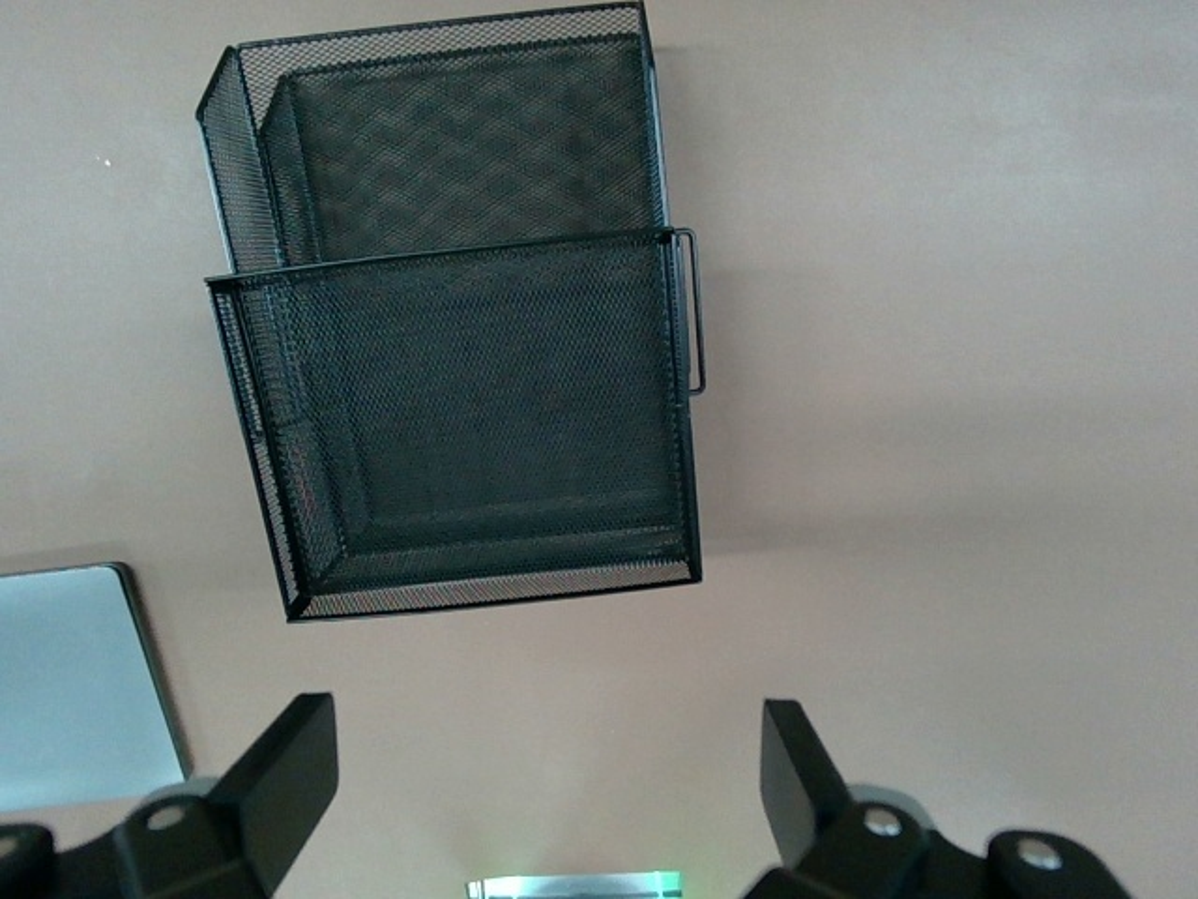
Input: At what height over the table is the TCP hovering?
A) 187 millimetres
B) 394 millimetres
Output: B
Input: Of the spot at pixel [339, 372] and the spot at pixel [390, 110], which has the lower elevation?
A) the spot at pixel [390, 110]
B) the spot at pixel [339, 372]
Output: A
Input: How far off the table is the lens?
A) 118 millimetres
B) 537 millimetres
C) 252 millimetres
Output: B
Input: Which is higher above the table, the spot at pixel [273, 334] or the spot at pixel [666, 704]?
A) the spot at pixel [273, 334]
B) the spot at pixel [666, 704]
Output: A
